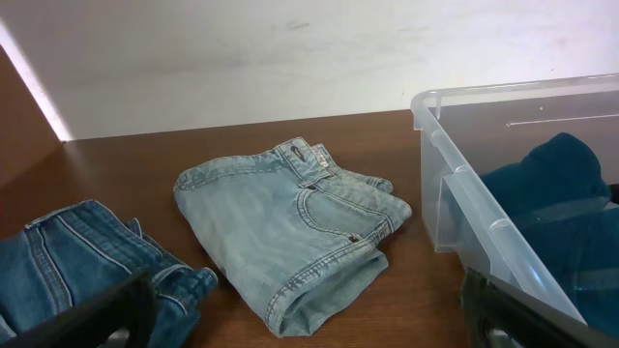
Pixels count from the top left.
the denim at (291, 217) left/right from fingers: left by 2.0cm
depth to the denim at (291, 217): 33.3cm
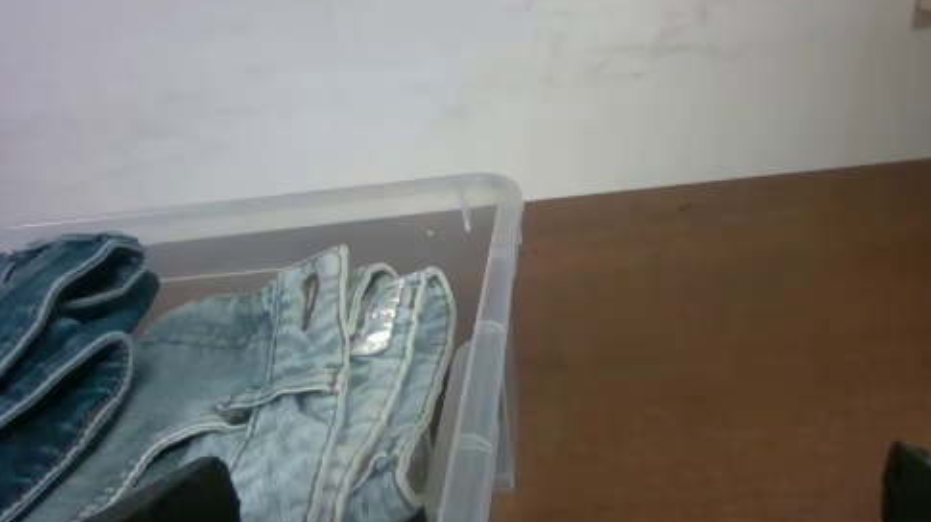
the denim at (35, 309) left/right from fingers: left by 19.7cm
depth to the denim at (35, 309): 24.4cm
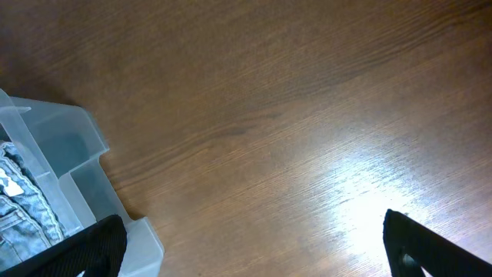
the denim at (24, 241) left/right from fingers: left by 21.2cm
depth to the denim at (24, 241): 23.9cm
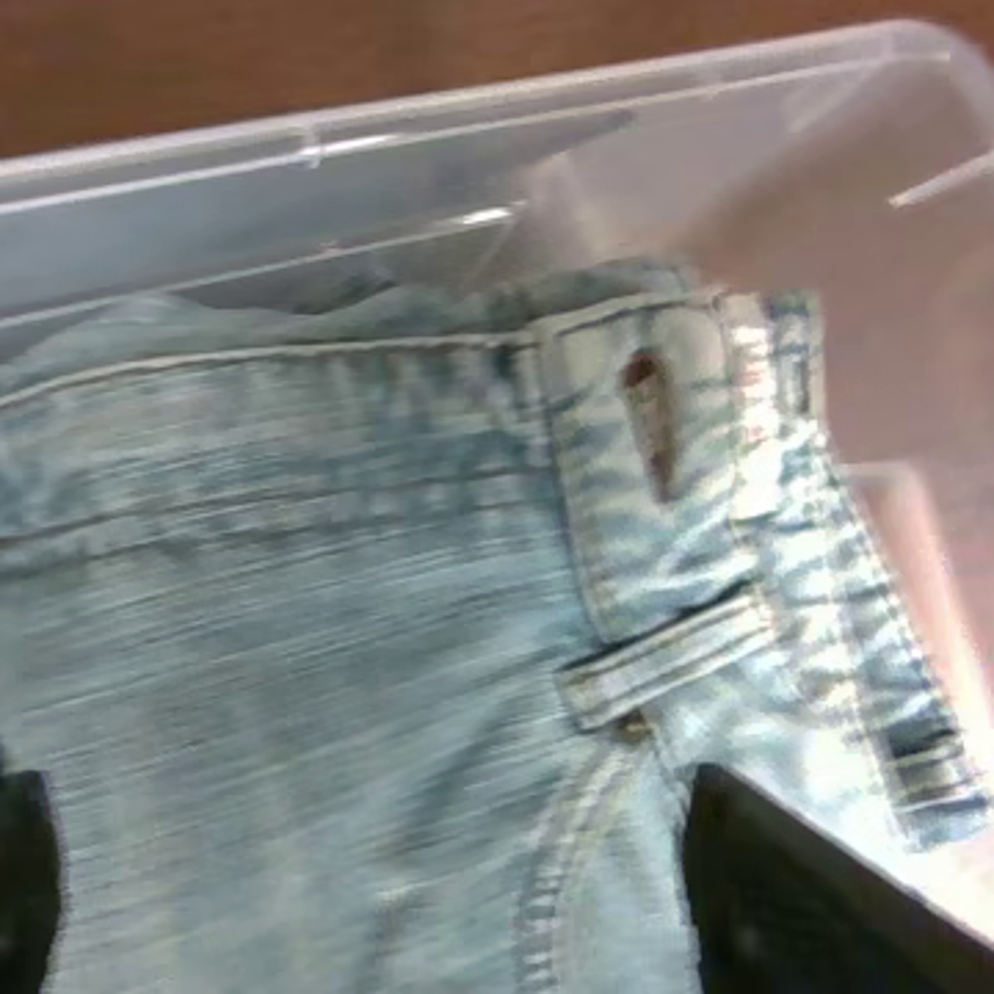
depth to the denim at (379, 630): 17.4cm
